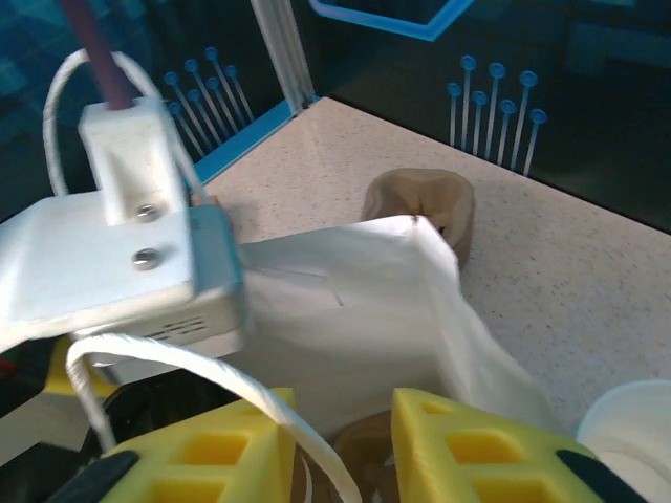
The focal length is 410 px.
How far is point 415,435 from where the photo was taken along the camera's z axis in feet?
0.23

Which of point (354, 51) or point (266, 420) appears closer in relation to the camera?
point (266, 420)

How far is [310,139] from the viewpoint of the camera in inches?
25.58

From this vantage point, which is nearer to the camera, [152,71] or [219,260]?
[219,260]

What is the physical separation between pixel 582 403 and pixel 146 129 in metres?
0.39

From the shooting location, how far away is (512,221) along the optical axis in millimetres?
476

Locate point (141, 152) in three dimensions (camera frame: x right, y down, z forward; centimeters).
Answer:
(-5.4, -2.8, 11.2)

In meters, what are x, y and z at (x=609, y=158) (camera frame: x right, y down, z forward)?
(0.282, -0.100, 0.420)

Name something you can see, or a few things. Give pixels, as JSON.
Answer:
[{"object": "white handle cord", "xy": [189, 362]}]

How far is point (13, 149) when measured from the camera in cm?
50.6

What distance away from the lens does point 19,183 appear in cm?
52.8

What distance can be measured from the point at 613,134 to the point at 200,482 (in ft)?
1.56

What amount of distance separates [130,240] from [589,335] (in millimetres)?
406

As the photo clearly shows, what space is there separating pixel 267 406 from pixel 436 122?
1.827ft

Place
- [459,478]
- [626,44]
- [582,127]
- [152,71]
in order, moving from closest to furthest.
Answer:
[459,478], [626,44], [582,127], [152,71]

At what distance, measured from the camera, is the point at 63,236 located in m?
0.11

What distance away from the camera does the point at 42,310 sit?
0.294 feet

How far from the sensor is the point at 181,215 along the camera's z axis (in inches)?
4.46
